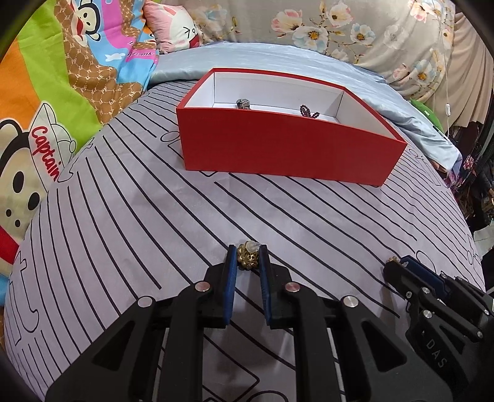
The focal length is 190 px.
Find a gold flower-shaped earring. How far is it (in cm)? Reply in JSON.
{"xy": [247, 256], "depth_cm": 12.2}
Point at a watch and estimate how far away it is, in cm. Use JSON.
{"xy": [243, 103], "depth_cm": 25.5}
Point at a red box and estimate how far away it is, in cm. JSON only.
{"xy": [286, 154], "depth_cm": 16.2}
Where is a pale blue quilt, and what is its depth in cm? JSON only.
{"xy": [278, 58], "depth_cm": 56.6}
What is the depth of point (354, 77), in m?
0.644
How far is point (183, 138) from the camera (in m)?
0.150
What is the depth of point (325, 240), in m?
0.141
